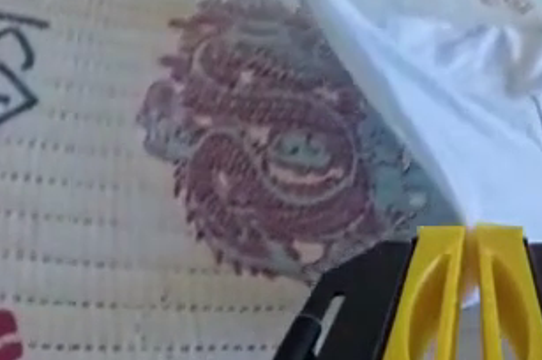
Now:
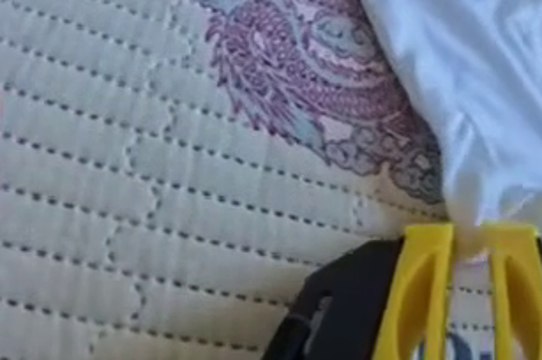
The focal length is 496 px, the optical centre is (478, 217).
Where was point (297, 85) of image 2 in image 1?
[266, 217]
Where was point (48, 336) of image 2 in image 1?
out of view
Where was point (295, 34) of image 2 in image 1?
[254, 163]
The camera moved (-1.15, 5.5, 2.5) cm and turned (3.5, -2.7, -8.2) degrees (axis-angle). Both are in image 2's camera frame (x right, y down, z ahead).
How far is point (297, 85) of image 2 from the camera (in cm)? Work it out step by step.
In image 1: (266, 217)
Lens distortion: too large to triangulate
Estimated depth ≈ 19.5 cm
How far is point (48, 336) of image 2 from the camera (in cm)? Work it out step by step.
In image 1: out of view, so can't triangulate
Estimated depth ≈ 10.4 cm
